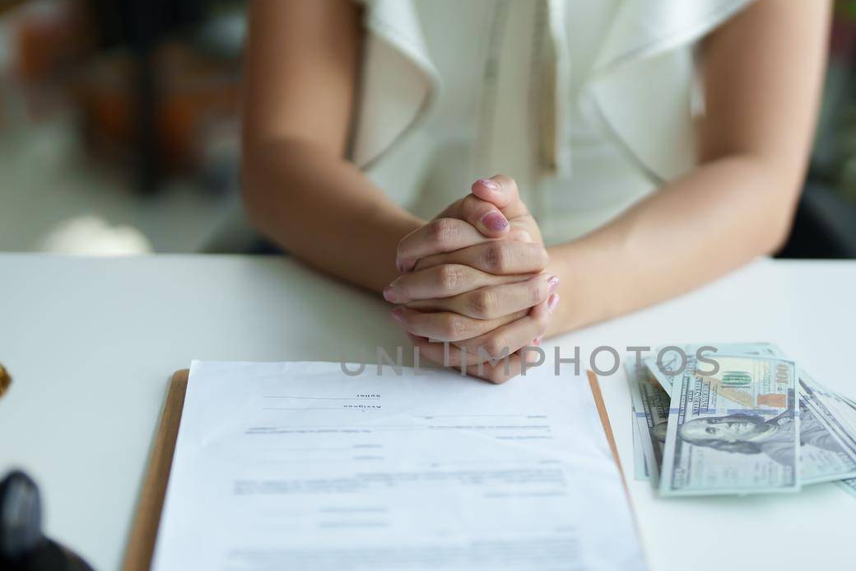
The clipboard at 142,568 and the white document at 392,528 are 10.8 cm apart.
